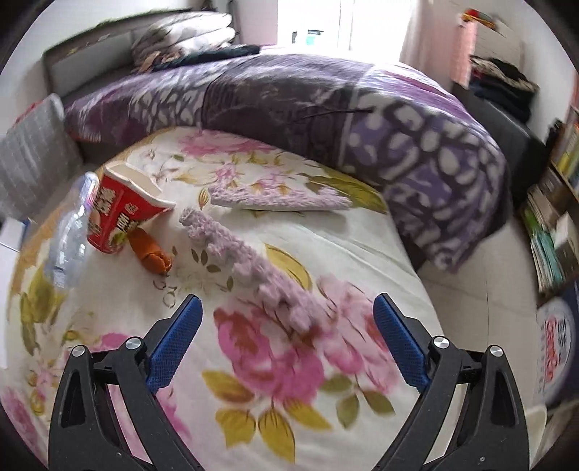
Please report the distance between the lens and the spot at (392, 319).
Answer:
About 88 millimeters.
Please report the distance between the lens and the spot at (389, 262).
Answer:
About 203 millimeters.
Please report the distance between the lens and the spot at (249, 205).
Answer:
About 212 millimeters.
Please report the distance between the lens and the spot at (305, 263).
Answer:
About 188 millimeters.
